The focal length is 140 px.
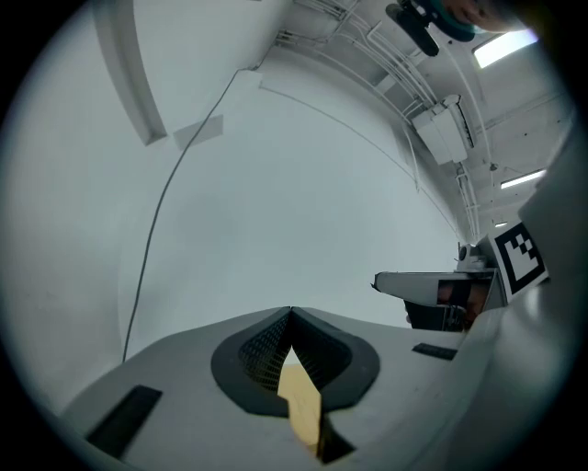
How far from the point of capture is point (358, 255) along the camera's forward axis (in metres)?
0.620

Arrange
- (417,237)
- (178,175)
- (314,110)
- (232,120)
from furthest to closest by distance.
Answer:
(417,237) > (314,110) > (232,120) > (178,175)

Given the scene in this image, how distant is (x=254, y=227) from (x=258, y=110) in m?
0.583

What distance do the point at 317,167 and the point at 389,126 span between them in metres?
1.319

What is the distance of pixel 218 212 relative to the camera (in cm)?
42.3

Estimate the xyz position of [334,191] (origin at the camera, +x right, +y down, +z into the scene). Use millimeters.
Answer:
(194, -205, 615)

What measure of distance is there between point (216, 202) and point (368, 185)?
0.781 m

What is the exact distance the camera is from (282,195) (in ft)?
1.694

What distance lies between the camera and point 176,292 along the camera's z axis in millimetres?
341

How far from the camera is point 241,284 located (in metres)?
0.424

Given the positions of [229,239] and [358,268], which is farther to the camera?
[358,268]

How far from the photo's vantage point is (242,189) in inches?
18.18

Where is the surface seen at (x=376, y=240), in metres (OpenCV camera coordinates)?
(0.447, 0.026, 0.681)

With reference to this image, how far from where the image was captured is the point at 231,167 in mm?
454

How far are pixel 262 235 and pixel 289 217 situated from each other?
124 mm

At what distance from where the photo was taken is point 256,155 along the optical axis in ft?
1.629

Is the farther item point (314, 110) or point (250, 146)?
point (314, 110)
